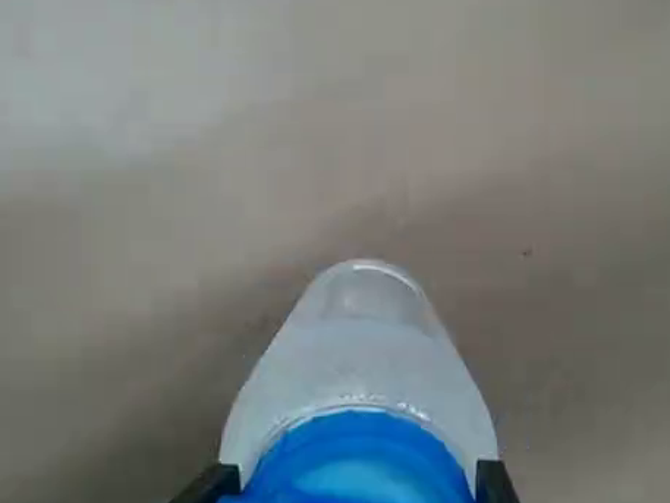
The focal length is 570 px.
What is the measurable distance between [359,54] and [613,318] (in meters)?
0.289

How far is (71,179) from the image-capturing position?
1.394 feet

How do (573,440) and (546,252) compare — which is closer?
(546,252)

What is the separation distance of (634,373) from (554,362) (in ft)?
0.238

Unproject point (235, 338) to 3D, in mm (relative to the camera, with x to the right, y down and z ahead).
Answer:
(-77, 68, 451)

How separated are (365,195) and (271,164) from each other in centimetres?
7.2

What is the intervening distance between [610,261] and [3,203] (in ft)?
1.500

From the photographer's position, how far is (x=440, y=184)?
427 mm

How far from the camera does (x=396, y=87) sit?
413 mm

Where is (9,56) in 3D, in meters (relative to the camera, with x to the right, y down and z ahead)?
(-0.214, -0.128, 0.408)

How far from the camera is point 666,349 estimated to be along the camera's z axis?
454mm

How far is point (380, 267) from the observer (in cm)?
37.0

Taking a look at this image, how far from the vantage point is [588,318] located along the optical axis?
0.449 meters

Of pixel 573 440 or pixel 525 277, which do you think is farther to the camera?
pixel 573 440

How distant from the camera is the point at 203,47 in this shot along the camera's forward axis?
407mm

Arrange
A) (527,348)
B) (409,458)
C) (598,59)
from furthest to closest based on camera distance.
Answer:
(527,348), (598,59), (409,458)

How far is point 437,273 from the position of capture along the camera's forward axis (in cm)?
44.1

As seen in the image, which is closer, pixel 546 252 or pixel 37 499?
pixel 546 252

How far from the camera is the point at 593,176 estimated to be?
42.5cm

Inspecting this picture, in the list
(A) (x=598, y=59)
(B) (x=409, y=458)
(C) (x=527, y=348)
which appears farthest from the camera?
(C) (x=527, y=348)

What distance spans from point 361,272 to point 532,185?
0.171 m

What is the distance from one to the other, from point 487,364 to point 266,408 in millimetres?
334

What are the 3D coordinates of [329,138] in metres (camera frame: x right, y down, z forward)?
(-0.003, -0.081, 0.420)
